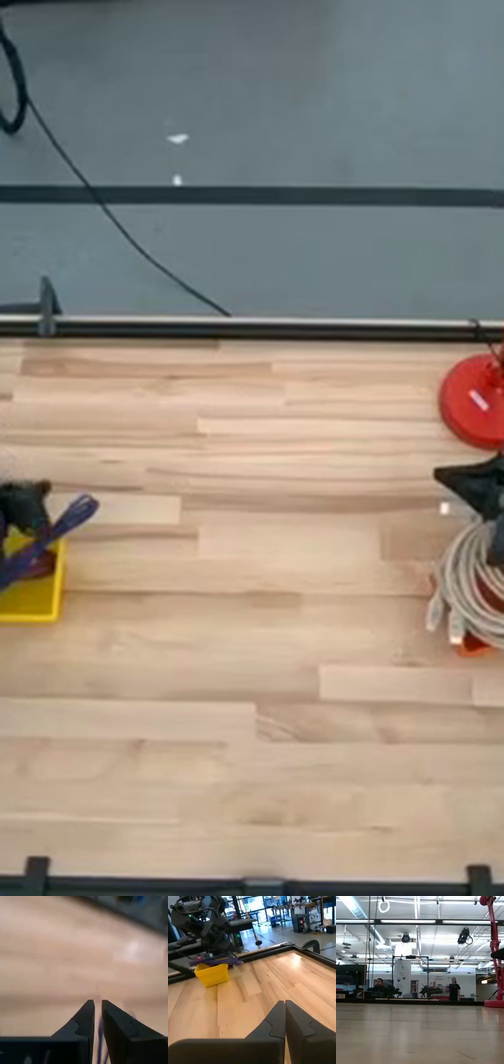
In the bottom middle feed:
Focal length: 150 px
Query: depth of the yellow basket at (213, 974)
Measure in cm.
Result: 53.6
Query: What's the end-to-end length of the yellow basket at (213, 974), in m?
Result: 0.111
